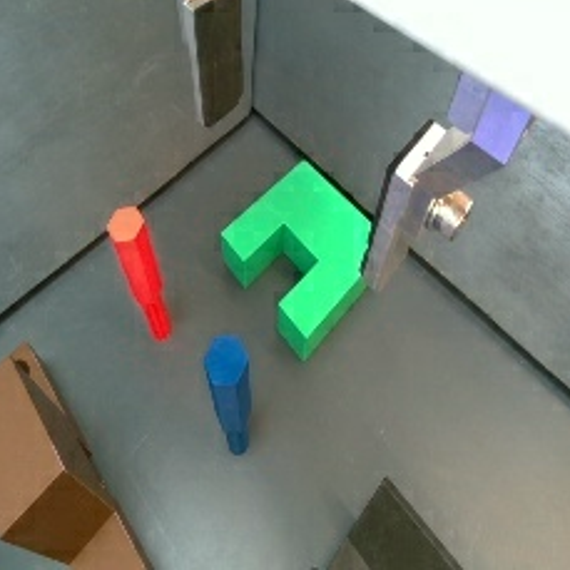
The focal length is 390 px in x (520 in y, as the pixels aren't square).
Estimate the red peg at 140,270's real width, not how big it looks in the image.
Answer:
Probably around 2.0 cm.
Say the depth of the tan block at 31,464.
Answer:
Roughly 17.3 cm.
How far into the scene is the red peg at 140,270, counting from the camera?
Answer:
Close to 24.9 cm.
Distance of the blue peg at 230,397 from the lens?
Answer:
20.0 cm or so.
